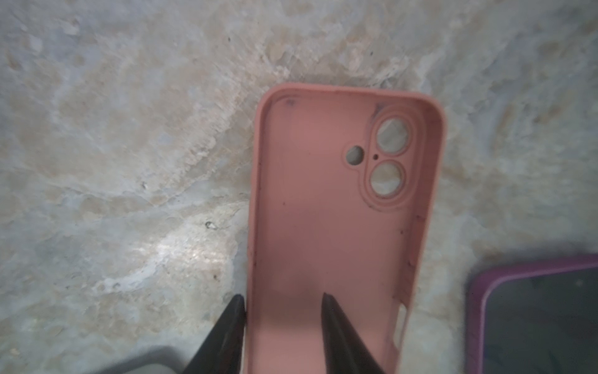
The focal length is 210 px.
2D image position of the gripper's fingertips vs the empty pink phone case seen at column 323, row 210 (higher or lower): lower
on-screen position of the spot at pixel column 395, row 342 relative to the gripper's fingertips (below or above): below
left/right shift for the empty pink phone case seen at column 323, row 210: right by 0.019m
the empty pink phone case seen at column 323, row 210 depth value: 0.095m
